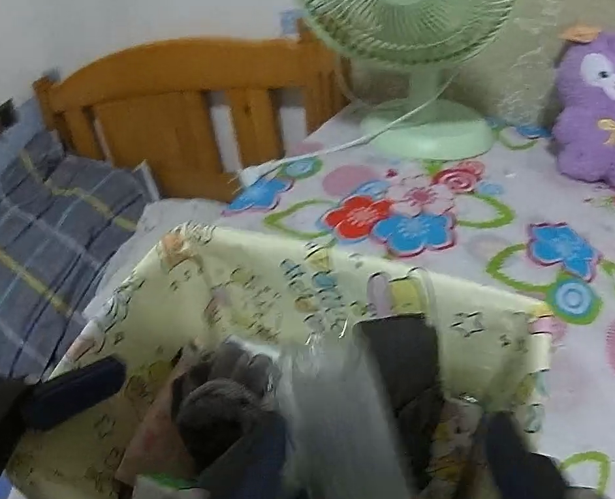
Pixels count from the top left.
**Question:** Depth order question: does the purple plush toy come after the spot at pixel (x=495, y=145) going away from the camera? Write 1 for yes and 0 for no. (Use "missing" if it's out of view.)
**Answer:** 0

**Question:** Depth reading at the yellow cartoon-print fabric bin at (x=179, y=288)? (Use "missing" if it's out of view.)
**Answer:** 218mm

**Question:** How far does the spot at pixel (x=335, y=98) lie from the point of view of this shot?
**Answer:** 602mm

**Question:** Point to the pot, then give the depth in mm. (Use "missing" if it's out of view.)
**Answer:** missing

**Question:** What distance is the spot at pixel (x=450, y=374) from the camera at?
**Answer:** 183mm

